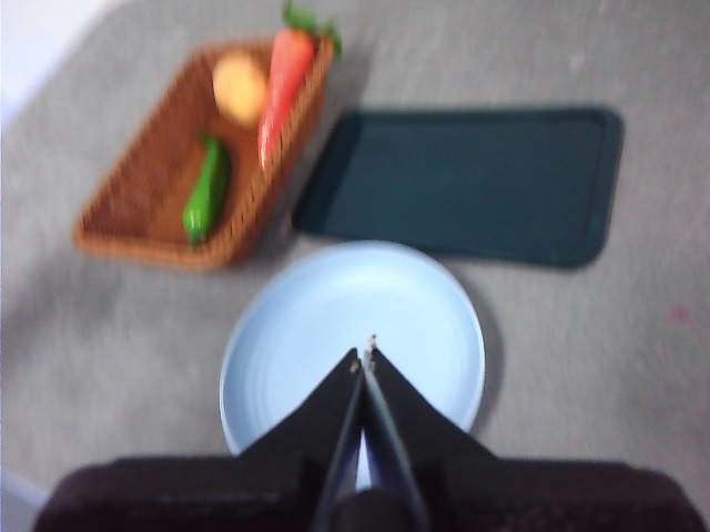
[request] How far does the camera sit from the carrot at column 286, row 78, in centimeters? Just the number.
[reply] 48.7
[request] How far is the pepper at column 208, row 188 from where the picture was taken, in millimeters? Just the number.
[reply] 484
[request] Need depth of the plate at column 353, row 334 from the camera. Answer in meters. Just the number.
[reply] 0.396
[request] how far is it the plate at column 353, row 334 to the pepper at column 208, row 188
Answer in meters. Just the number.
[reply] 0.211
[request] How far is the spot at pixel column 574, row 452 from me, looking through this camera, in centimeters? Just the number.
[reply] 30.5
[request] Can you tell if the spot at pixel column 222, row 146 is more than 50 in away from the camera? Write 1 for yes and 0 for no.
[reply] 0
